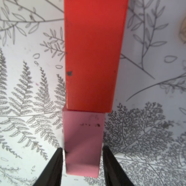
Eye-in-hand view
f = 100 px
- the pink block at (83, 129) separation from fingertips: 1.4 in
